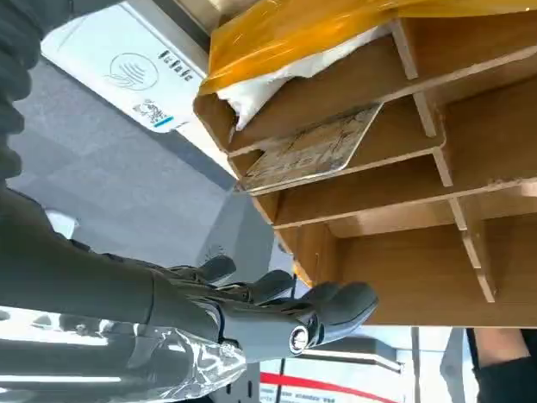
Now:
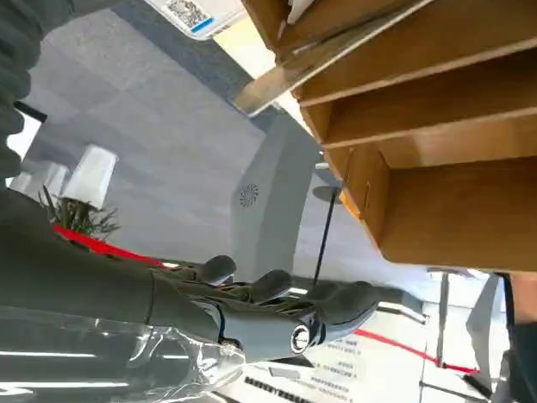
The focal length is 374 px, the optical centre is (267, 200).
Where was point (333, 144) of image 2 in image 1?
[281, 225]
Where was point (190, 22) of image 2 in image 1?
[153, 119]
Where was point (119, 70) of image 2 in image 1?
[79, 137]
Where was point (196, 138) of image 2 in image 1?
[159, 200]
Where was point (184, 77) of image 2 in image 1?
[145, 142]
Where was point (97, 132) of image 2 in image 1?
[56, 198]
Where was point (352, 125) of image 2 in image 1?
[296, 208]
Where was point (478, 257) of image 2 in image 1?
[414, 311]
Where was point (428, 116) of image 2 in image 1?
[356, 201]
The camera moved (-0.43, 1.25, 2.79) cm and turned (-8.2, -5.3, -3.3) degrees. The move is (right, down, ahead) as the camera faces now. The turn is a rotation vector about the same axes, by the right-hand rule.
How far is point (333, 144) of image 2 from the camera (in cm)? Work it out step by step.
Same point in image 1: (281, 225)
Lens distortion: small
With the camera's turn undone = (281, 225) rotated by (8.2, 5.3, 3.3) degrees = (316, 173)
Disparity in y = 173 - 144 = 29 px
Pixels from centre = 173 - 200 = -27 px
Depth = (focal length × move down - pixels from centre × move ahead) / disparity = (374 × 1.25 - (-27) × 2.79) / 29 = (467.5 - (-75.33)) / 29 = 542.83 / 29 = 18.7 cm
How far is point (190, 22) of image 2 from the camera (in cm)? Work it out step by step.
Same point in image 1: (153, 119)
Lens distortion: small
With the camera's turn undone = (153, 119) rotated by (8.2, 5.3, 3.3) degrees = (192, 58)
Disparity in y = 58 - 22 = 36 px
Pixels from centre = 58 - 200 = -142 px
Depth = (focal length × move down - pixels from centre × move ahead) / disparity = (374 × 1.25 - (-142) × 2.79) / 36 = (467.5 - (-396.18)) / 36 = 863.68 / 36 = 24.0 cm
